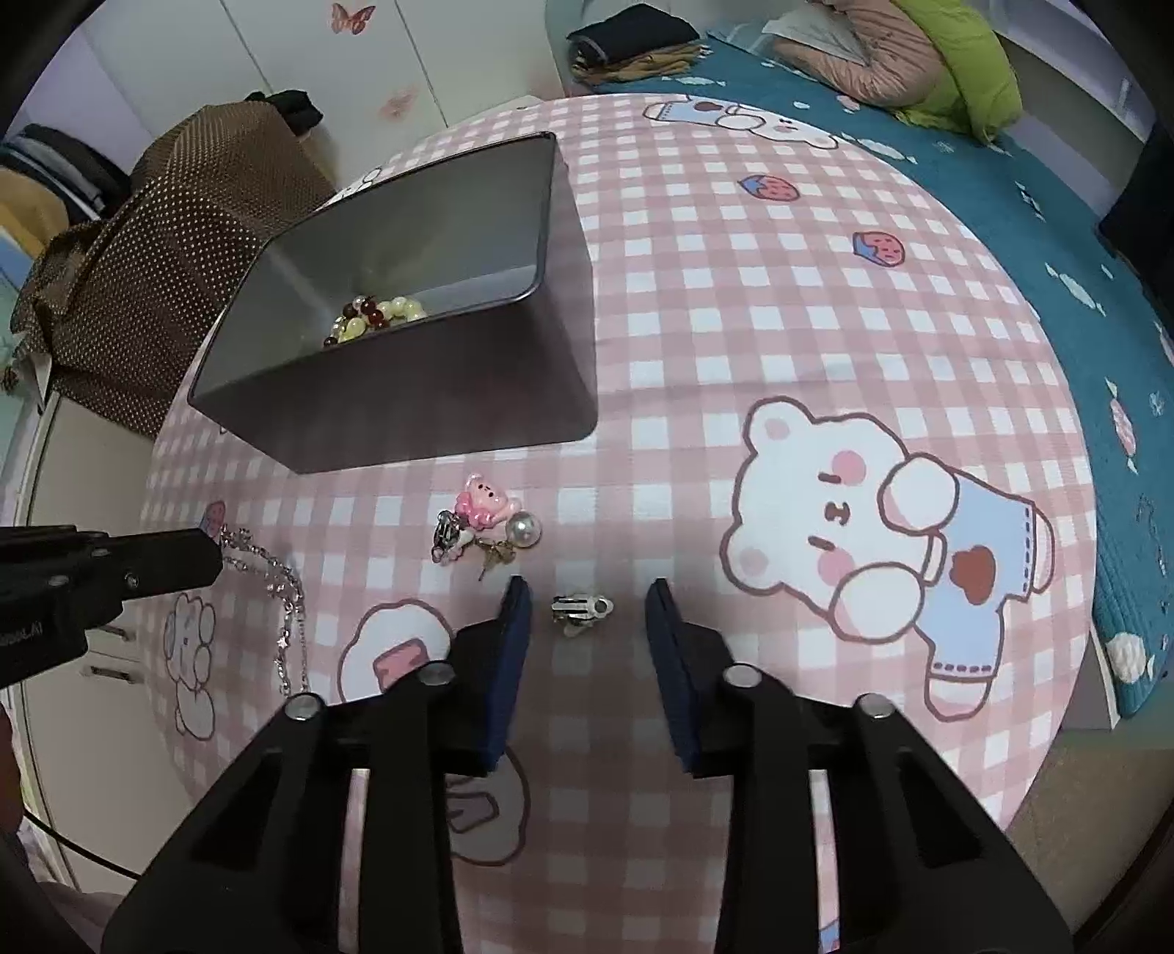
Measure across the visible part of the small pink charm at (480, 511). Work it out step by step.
Actual size ~ 1.5 cm
Opposite edges: (470, 526), (496, 488)
Apparent size = sqrt((496 - 470)**2 + (526 - 488)**2) = 46 px
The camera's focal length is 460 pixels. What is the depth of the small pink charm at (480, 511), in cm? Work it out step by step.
Depth = focal length * actual size / apparent size = 460 * 1.5 / 46 = 15.0 cm
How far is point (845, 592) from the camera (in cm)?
11.7
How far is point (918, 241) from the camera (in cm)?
15.9
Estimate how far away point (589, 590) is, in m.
0.134
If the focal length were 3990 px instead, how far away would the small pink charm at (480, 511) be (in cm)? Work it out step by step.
Depth = focal length * actual size / apparent size = 3990 * 1.5 / 46 = 130.1 cm
